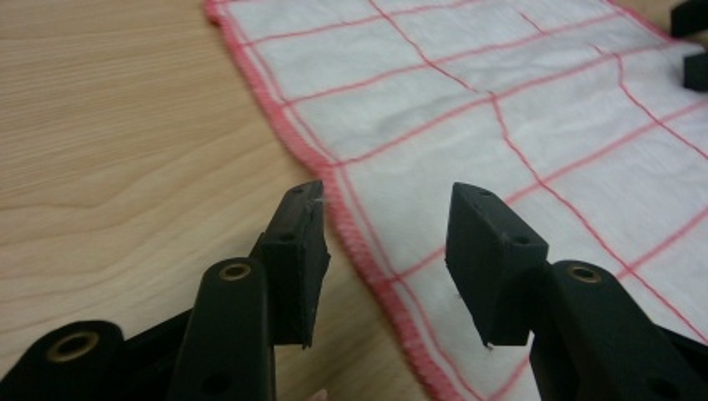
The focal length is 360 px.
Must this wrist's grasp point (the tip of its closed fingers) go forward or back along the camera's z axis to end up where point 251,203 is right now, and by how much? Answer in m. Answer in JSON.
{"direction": "forward", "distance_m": 0.023}

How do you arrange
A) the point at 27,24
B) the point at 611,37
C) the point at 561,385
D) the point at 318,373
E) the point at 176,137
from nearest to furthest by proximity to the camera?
the point at 561,385 → the point at 318,373 → the point at 176,137 → the point at 27,24 → the point at 611,37

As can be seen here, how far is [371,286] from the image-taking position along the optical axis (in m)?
0.125

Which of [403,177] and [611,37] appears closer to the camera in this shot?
[403,177]

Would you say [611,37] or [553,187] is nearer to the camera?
[553,187]

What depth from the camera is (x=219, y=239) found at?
12.7cm

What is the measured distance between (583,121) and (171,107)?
7.92 inches

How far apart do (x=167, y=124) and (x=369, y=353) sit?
121 millimetres

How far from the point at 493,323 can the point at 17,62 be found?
21.3cm

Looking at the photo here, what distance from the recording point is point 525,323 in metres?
0.075

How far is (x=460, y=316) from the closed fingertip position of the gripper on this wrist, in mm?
42

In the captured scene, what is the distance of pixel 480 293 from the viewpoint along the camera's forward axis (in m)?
0.081

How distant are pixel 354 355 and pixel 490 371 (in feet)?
0.143

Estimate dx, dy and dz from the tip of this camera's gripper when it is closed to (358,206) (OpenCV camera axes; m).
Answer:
(-0.008, -0.005, 0.028)

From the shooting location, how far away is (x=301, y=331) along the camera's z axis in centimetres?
7.6

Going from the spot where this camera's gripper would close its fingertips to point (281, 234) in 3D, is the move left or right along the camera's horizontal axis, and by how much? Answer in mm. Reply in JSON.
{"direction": "left", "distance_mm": 25}

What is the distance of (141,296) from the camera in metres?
0.113

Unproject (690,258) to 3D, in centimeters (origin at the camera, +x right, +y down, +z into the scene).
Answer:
(14.0, 2.4, 15.0)

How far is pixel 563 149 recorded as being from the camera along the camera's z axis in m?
0.174

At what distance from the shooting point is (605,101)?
7.88 inches

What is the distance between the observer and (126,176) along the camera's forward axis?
0.443 feet

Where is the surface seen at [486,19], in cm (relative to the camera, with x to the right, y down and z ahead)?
(8.5, -11.6, 23.0)

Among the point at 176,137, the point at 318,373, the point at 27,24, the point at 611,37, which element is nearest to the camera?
the point at 318,373

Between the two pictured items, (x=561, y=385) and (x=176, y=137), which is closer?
(x=561, y=385)

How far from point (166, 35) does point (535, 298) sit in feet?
0.649

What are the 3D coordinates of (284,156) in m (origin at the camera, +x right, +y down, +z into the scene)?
(-0.029, -0.018, 0.150)
